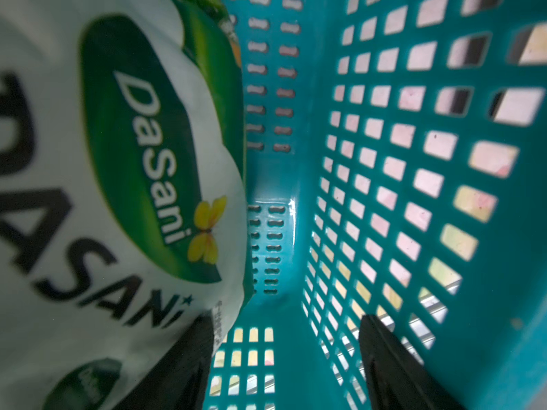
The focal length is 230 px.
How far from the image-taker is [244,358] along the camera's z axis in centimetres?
21.4

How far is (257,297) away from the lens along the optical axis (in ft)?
0.824

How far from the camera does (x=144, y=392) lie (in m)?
0.063

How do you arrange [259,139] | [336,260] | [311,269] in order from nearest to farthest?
[336,260], [259,139], [311,269]

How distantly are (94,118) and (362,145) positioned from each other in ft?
0.386

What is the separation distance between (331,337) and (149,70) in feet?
0.671

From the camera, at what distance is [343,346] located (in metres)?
0.158

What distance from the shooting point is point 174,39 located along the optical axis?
70 mm

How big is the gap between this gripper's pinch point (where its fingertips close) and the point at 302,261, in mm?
135

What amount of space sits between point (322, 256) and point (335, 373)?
0.084m

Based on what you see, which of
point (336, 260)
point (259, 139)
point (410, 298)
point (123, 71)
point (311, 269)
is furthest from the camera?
point (311, 269)

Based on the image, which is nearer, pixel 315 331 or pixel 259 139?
pixel 259 139

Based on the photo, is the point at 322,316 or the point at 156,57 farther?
the point at 322,316

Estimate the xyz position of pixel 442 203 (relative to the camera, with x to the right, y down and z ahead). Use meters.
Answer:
(0.061, -0.001, 0.079)

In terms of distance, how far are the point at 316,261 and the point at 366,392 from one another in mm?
89

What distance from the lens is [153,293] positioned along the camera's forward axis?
0.073m

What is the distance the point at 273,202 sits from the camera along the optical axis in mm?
214

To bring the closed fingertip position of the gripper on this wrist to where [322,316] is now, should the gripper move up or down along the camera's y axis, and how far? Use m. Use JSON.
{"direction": "down", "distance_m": 0.040}

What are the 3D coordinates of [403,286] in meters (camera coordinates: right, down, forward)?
(0.057, 0.033, 0.098)

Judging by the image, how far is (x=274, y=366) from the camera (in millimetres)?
210

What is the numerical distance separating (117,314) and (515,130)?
4.62 inches

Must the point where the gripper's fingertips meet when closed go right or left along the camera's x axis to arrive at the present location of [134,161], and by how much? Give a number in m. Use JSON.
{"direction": "left", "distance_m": 0.042}

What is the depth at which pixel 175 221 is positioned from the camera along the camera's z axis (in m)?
0.077

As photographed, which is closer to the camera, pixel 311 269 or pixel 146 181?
pixel 146 181

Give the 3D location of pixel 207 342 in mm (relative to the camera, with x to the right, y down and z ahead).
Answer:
(-25, 50, 93)

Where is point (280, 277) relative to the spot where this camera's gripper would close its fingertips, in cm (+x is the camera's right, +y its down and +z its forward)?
(0.2, 2.3, 14.8)
